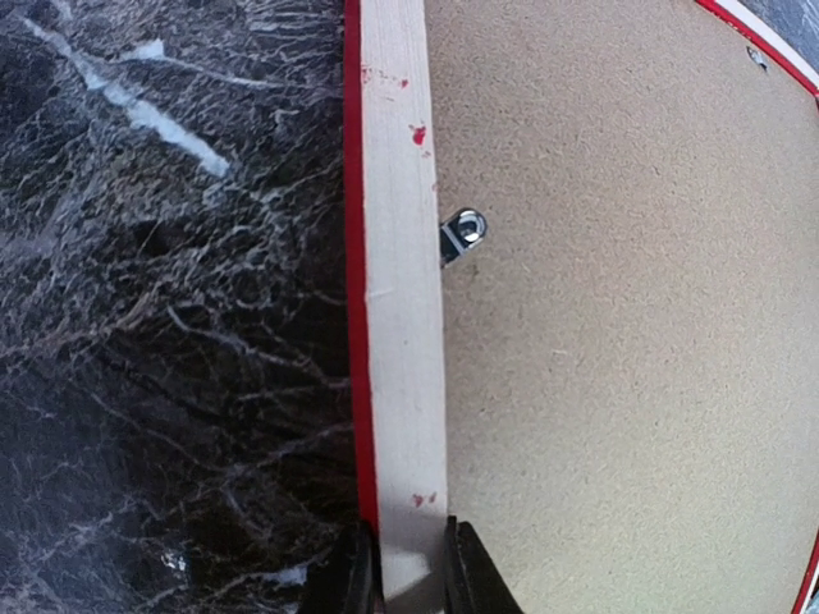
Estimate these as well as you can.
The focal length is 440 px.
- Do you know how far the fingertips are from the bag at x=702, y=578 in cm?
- Bag not found.
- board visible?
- Yes.
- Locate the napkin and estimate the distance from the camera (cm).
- Not in this picture.
